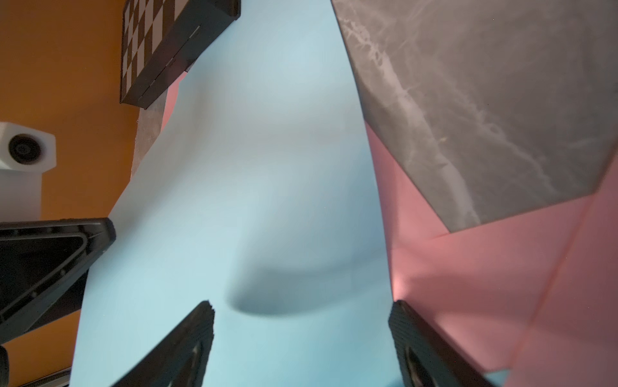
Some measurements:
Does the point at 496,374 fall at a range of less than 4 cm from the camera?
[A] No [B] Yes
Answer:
A
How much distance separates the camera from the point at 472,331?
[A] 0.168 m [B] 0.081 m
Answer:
B
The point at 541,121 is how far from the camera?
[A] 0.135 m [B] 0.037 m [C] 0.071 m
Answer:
C
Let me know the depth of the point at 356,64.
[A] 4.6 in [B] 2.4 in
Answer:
A
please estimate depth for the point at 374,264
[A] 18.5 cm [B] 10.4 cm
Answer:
B
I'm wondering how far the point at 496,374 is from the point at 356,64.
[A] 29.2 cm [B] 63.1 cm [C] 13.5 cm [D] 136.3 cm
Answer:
C
